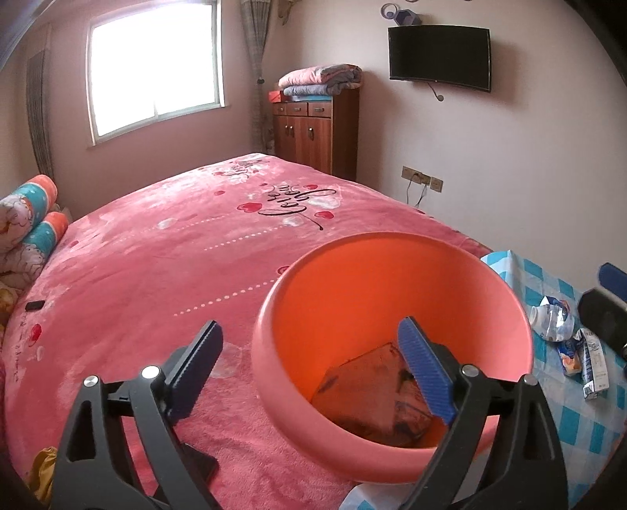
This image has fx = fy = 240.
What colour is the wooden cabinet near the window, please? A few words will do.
Reddish brown
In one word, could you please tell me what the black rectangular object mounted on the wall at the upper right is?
Television
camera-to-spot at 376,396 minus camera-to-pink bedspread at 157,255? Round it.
Just about -37 cm.
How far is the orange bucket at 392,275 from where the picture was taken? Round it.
25 cm, roughly.
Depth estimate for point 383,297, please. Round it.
Close to 26 cm.
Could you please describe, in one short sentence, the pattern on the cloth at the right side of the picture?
It has a blue and white checked pattern.
